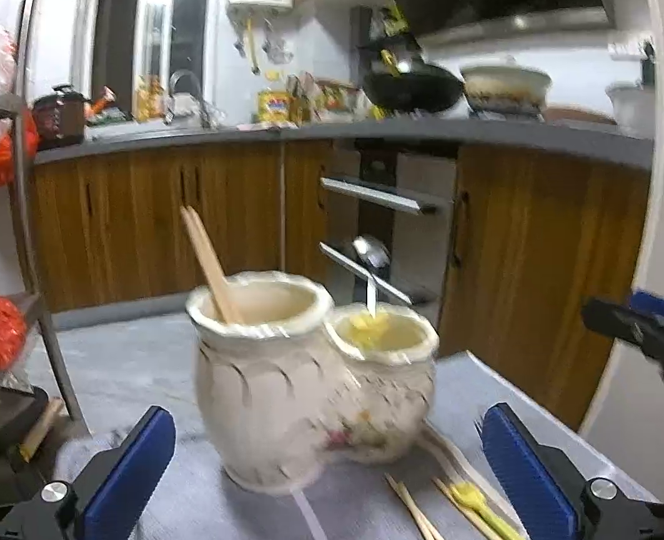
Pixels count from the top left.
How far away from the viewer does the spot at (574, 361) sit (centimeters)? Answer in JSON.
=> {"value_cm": 49.8}
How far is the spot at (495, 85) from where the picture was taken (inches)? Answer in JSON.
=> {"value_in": 31.6}
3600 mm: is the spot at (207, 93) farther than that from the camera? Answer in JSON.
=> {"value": false}
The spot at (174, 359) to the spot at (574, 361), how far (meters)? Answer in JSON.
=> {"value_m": 1.264}
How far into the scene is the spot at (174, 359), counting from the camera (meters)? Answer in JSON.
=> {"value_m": 1.302}
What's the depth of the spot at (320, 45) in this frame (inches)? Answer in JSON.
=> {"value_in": 72.2}
